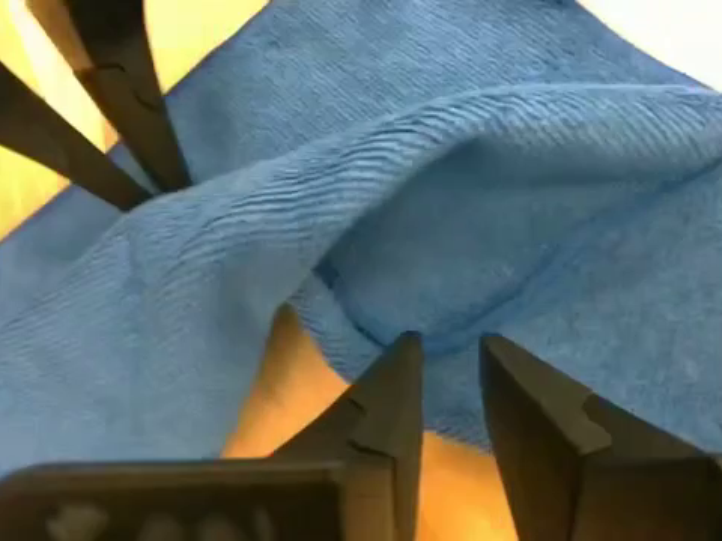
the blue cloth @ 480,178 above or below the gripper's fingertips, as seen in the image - above
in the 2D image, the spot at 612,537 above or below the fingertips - below
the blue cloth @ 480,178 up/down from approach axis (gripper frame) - up 34 millimetres
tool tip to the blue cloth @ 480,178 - 45 millimetres
